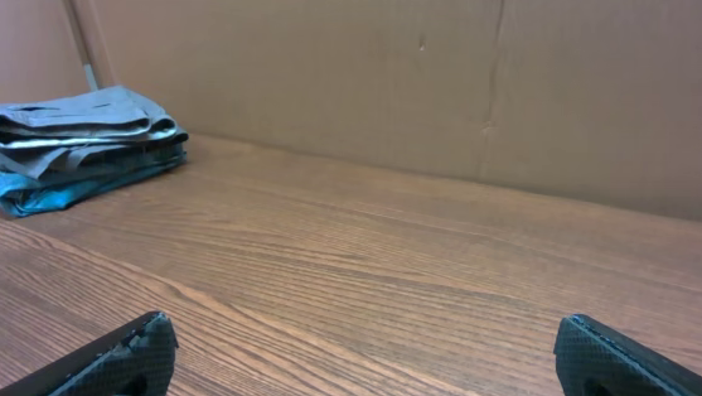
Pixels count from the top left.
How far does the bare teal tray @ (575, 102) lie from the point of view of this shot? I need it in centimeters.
I don't see any bare teal tray in this image.

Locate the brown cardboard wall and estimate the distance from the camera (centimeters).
(470, 62), 54.6 cm

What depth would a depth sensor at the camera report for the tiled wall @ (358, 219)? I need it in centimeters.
I can't see the tiled wall here.

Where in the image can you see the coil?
I'd need a view that shows the coil, and this one doesn't.

